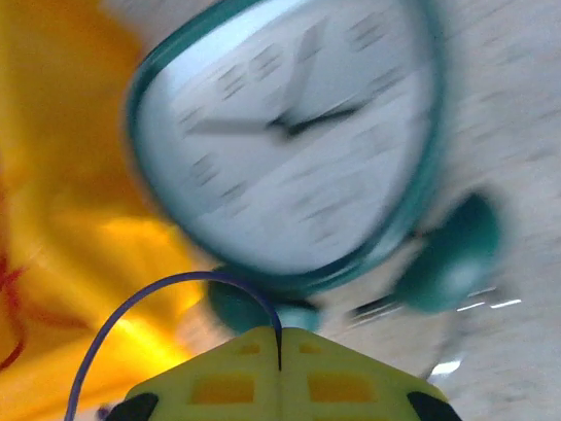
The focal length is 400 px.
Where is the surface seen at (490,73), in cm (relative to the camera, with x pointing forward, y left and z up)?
(12.8, -6.8, 4.4)

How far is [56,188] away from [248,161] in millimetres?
51

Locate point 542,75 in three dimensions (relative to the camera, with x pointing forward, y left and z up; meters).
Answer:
(0.123, -0.081, 0.041)

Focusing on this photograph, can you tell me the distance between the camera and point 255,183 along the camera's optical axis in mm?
108

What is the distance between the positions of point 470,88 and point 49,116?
129 millimetres

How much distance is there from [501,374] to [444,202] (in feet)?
0.173

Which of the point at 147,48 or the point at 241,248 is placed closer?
the point at 241,248

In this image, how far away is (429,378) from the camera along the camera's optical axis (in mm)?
125

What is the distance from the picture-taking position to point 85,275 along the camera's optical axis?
104mm

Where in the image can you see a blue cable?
(184, 277)

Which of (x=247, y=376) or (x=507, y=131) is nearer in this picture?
(x=247, y=376)

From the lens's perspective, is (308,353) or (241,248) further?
(241,248)

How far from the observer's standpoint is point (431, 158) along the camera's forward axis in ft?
0.288

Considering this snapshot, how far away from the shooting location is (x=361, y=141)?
95 millimetres

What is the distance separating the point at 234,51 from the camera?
10.8 cm

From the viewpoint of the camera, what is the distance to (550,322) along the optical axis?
11.5 centimetres

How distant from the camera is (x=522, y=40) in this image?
4.96 inches
